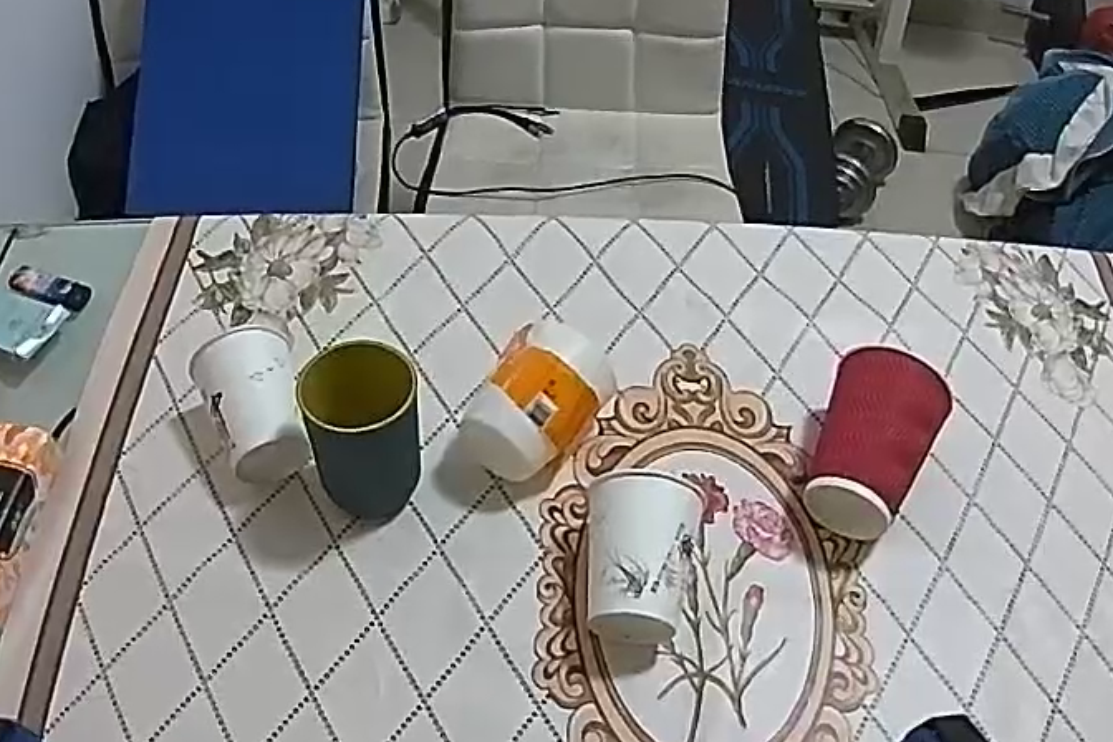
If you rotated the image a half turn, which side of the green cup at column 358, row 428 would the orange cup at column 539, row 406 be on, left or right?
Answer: Left
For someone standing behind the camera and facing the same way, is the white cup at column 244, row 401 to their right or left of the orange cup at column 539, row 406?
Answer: Left
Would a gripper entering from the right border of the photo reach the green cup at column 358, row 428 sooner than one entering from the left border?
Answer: No
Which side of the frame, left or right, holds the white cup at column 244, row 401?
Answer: Left
